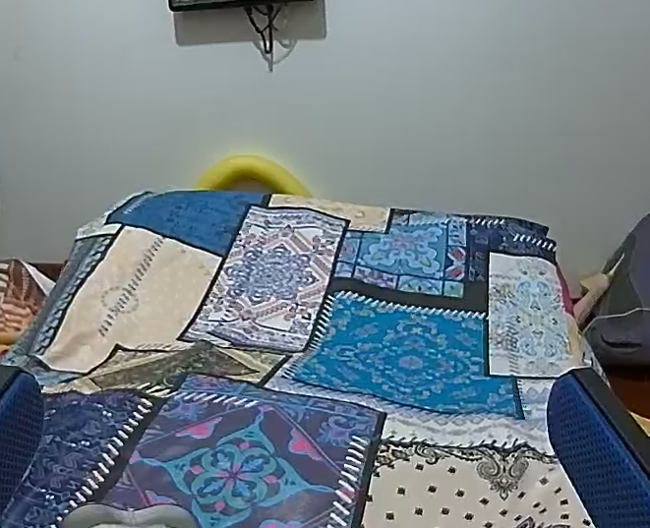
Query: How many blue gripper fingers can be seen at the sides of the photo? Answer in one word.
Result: Two
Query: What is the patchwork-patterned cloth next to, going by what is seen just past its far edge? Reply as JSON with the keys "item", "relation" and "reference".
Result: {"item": "patchwork-patterned cloth", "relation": "next to", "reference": "yellow curved object"}
Query: How far back from the lens is the surface at (392, 27)?
Result: It's roughly 1.5 meters from the lens.
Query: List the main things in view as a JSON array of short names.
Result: ["patchwork-patterned cloth", "yellow curved object", "wall", "dark screen-like object on the wall", "hanging cables", "dark grey bag-like object", "blue gripper fingers"]
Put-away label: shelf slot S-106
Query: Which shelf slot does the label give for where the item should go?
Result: The item should go in shelf slot S-106.
Query: closer to camera: the grey bag at (644, 294) or the surface at (316, 491)?
Result: The surface at (316, 491) is in front.
Query: Need depth of the surface at (515, 457) from the camera.
Result: Roughly 0.5 meters from the viewpoint.
